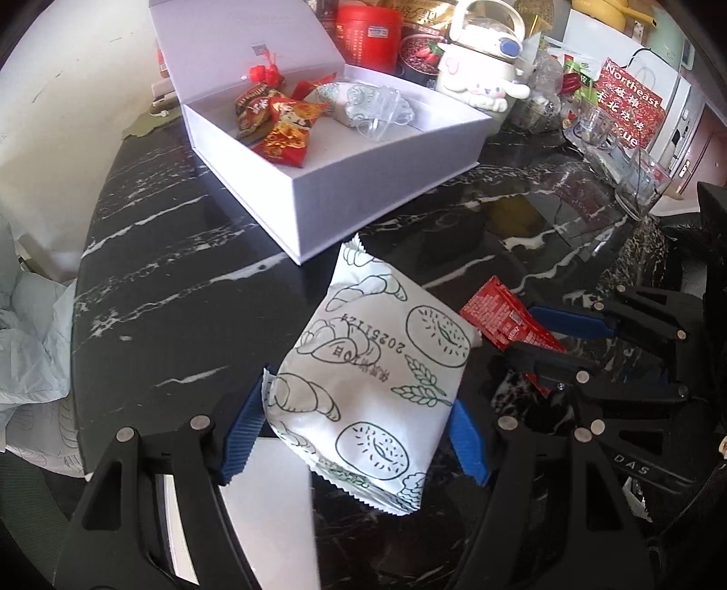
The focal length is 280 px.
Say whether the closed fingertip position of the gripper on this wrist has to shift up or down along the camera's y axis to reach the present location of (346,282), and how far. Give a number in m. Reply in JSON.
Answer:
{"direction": "up", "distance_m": 0.038}

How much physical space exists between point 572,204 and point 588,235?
5.4cm

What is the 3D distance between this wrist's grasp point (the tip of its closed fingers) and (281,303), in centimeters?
5.3

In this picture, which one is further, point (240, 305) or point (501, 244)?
point (501, 244)

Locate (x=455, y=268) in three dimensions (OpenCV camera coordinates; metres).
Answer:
(0.066, -0.014, 0.175)

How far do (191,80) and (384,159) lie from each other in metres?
0.247

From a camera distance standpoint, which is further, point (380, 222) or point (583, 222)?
point (583, 222)

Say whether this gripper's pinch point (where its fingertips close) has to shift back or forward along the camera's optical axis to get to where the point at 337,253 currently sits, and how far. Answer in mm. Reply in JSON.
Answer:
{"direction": "forward", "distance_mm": 43}

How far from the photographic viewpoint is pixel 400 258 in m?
0.175

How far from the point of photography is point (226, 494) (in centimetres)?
8.8

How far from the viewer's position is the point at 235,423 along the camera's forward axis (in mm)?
75

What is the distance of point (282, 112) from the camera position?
20.7 centimetres

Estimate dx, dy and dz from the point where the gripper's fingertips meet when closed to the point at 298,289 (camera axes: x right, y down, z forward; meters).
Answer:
(-0.032, -0.036, 0.027)

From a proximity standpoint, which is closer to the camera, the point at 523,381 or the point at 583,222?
the point at 523,381

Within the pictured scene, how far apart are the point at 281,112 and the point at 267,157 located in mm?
47

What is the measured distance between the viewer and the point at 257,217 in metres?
0.184

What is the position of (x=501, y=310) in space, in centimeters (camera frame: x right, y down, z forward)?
(8.8, 1.2, 15.1)

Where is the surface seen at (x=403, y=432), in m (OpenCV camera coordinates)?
(0.016, 0.047, 0.084)

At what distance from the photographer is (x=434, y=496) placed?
101 mm

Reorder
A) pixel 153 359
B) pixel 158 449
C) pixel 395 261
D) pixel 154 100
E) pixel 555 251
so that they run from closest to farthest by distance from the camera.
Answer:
pixel 158 449 < pixel 153 359 < pixel 395 261 < pixel 555 251 < pixel 154 100

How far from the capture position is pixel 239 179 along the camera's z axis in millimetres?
172

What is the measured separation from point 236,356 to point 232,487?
67mm

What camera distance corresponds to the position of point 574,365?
10.0cm

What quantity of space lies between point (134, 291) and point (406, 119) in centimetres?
30.1

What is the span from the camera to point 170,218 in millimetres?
185

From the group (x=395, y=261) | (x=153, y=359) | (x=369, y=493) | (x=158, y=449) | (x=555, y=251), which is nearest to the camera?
(x=158, y=449)
